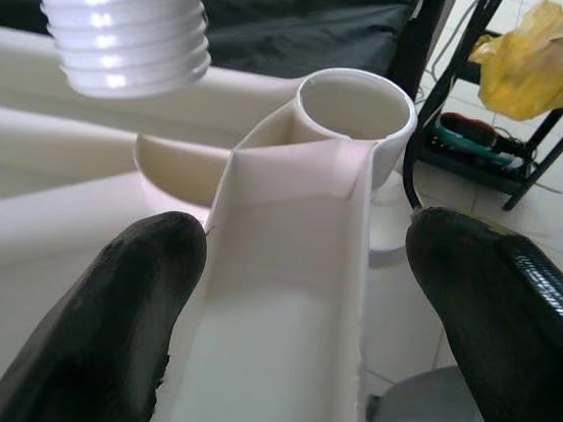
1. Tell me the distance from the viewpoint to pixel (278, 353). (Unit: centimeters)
15 cm
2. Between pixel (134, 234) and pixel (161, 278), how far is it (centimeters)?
1 cm
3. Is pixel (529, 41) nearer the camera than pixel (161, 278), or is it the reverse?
pixel (161, 278)
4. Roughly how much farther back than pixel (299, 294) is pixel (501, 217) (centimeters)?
74 cm
